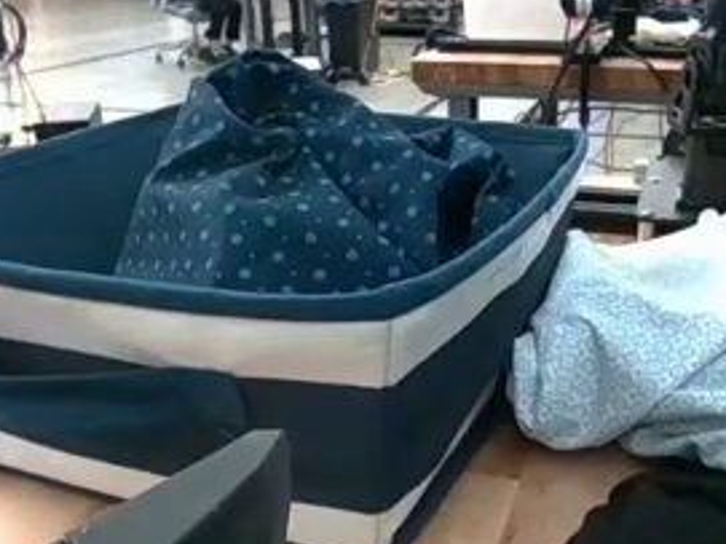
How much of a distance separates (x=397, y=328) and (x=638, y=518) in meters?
0.13

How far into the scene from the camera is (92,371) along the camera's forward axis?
0.33 meters

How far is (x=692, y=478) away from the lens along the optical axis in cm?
35.4

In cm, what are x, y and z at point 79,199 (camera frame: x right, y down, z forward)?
(-15.1, -3.8, 49.1)

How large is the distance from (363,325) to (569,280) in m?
0.19

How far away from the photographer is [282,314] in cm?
28.9

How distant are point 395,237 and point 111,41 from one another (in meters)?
4.46

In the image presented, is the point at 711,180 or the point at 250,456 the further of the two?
the point at 711,180

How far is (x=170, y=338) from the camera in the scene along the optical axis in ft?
1.01

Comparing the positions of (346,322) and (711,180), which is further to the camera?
(711,180)

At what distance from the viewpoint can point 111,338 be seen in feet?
1.03

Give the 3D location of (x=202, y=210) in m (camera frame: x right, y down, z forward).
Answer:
(-0.068, -0.026, 0.386)

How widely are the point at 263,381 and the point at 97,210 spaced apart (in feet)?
0.74

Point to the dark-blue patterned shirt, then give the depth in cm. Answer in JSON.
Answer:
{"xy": [306, 188], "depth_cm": 39.0}

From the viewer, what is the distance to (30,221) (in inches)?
18.09

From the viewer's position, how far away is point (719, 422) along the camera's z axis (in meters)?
0.38

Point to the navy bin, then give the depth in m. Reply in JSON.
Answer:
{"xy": [129, 360], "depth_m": 0.320}

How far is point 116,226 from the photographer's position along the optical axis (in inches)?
20.19
